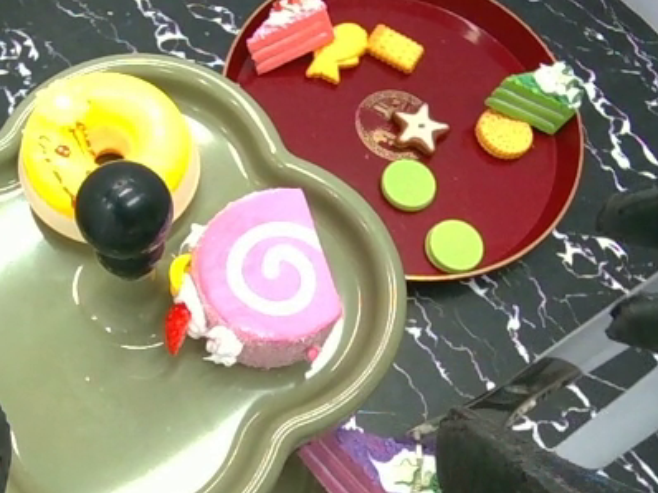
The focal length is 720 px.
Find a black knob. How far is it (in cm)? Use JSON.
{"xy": [124, 197], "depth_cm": 20.5}
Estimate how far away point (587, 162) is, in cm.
61.3
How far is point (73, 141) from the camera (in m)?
0.262
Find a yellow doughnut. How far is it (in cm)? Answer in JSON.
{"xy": [101, 118], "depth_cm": 26.6}
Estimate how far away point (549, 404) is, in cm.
53.5
